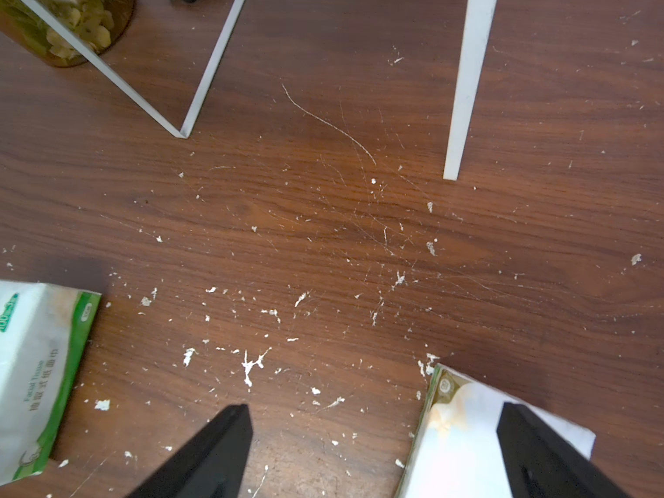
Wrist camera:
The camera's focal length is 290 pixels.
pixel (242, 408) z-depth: 10.5 centimeters
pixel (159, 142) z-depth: 36.8 centimeters
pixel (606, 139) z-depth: 24.6 centimeters
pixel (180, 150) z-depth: 35.6 centimeters
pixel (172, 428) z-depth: 26.1 centimeters
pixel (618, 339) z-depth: 20.1 centimeters
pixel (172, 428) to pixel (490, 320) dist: 27.9 centimeters
